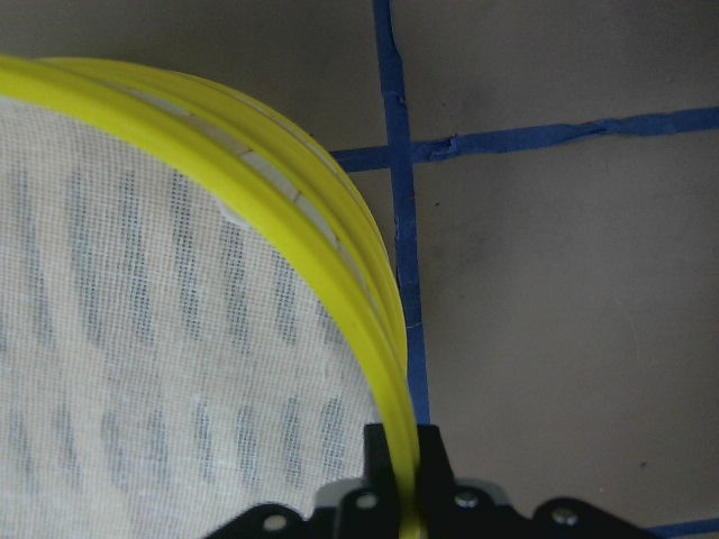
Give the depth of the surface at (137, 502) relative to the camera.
Approx. 17.3 cm.
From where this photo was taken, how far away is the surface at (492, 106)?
Approx. 22.8 cm.
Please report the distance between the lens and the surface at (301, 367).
Approx. 15.4 cm.
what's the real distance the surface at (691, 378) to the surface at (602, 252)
Approx. 9.3 cm.
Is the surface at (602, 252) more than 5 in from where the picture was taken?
Yes.
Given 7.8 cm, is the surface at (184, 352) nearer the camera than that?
No.
